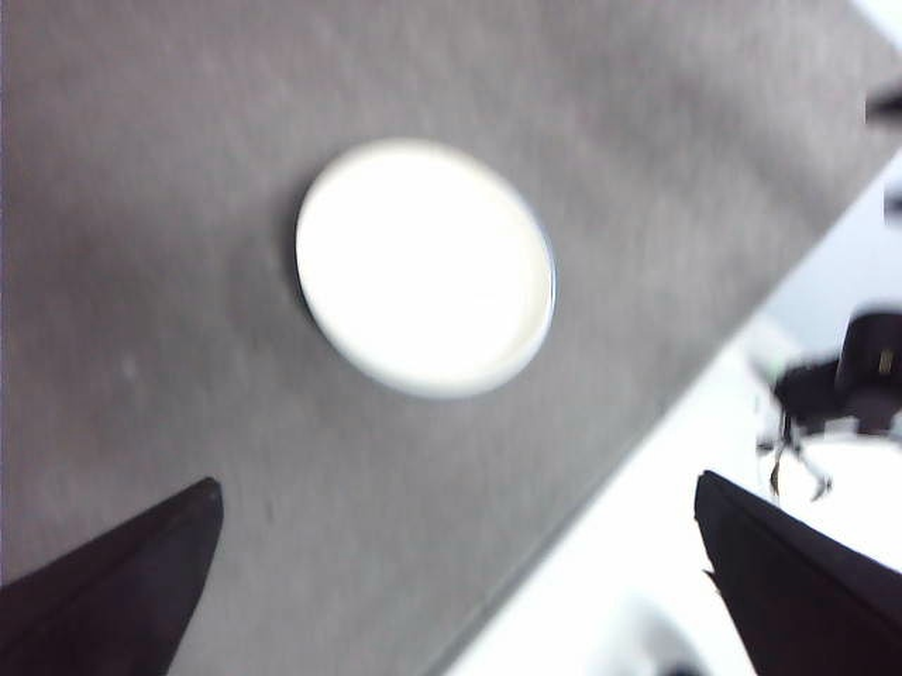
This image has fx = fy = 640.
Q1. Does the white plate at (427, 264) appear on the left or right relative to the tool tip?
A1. Left

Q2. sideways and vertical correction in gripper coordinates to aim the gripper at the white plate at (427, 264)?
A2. 2.8 centimeters left; 5.1 centimeters down

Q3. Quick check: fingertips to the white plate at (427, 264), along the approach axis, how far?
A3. 39.0 centimeters

